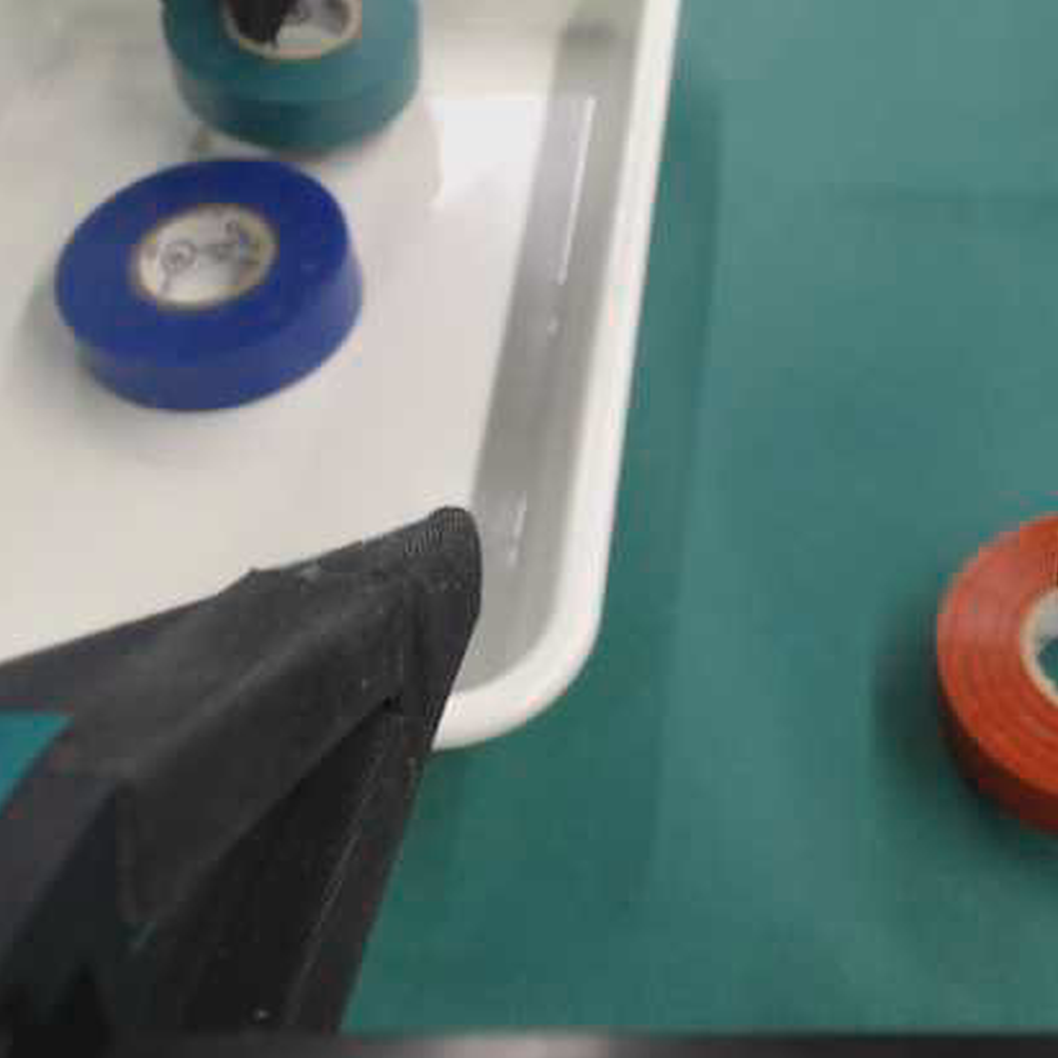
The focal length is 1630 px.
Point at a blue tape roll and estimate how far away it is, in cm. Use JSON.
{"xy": [204, 286], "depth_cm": 43.4}
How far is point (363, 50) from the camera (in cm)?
46.2
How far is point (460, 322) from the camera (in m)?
0.440
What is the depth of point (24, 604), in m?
0.386
